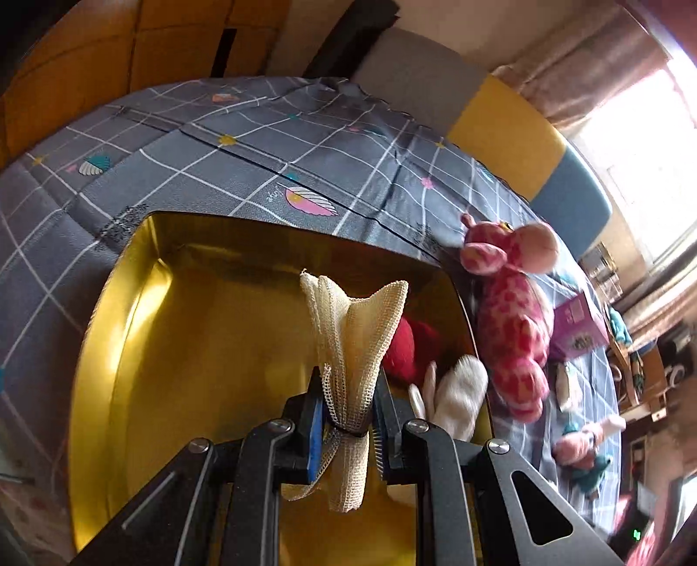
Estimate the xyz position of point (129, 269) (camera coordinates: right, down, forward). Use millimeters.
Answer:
(-157, -25, 146)

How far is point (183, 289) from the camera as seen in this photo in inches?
7.50

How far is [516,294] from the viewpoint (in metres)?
0.250

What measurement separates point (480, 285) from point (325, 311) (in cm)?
29.7

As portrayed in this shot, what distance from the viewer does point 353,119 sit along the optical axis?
50.4 cm

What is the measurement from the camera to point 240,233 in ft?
0.645

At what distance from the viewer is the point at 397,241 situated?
1.062ft

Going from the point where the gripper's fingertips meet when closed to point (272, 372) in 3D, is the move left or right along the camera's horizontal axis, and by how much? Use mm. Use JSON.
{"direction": "left", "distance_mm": 54}

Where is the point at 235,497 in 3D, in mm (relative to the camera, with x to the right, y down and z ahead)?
(-26, 45, 46)

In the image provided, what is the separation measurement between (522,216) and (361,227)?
0.624 metres

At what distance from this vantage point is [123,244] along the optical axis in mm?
183

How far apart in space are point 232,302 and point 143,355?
0.280 feet

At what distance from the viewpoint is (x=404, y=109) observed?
0.689m

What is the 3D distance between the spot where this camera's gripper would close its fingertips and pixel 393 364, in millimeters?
73

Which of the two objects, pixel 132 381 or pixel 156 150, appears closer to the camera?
pixel 132 381

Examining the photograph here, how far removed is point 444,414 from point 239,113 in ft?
1.761

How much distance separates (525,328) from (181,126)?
0.532 m

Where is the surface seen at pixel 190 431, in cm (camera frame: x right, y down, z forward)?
(-10.4, 8.5, 14.2)

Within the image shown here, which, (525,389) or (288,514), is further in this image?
(525,389)

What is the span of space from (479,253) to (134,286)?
301mm

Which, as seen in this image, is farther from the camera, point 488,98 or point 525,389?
point 488,98

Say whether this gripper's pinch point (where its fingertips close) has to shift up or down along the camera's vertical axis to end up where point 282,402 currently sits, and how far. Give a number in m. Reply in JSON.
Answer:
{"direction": "down", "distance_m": 0.036}

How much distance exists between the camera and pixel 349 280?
246mm

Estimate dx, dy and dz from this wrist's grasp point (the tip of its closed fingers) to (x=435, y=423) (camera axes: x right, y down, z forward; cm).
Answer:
(6.4, 5.1, 4.0)

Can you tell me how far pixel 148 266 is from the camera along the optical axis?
176 millimetres

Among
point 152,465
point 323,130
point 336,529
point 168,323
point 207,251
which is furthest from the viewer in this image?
point 323,130

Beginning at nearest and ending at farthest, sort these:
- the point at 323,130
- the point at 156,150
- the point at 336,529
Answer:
1. the point at 336,529
2. the point at 156,150
3. the point at 323,130
